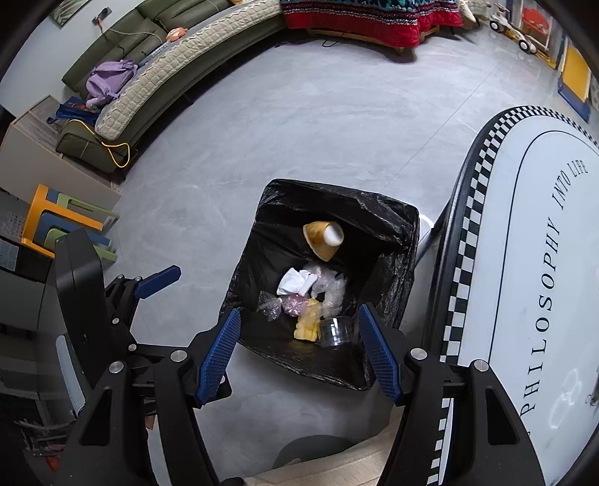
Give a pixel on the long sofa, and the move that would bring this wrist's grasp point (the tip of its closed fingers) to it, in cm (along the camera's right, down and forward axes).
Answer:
(157, 97), offset (-80.5, -91.5, 77.0)

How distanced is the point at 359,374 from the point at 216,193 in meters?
0.761

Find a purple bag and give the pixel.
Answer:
(109, 78)

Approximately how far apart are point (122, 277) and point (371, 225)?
388 millimetres

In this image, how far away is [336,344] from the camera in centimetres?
49.5

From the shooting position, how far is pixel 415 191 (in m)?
0.610

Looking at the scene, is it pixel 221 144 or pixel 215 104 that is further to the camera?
pixel 215 104

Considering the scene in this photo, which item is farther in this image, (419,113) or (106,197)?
(106,197)

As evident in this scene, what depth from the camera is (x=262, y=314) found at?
519mm

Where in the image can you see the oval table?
[542,283]

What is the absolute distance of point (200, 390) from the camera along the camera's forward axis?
0.203 ft

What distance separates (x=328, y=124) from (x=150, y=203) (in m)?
0.894

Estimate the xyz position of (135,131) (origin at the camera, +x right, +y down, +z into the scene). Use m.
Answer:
(-0.956, -0.710, 0.951)

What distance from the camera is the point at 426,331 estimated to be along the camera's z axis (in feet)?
0.540

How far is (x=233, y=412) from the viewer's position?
0.572 metres

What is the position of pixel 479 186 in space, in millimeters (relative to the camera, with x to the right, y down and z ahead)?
(180, -65, 170)

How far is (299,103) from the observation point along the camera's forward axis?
84.4 cm

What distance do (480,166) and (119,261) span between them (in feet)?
4.417

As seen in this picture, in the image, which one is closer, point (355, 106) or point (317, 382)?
point (317, 382)

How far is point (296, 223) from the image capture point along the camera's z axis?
517 millimetres
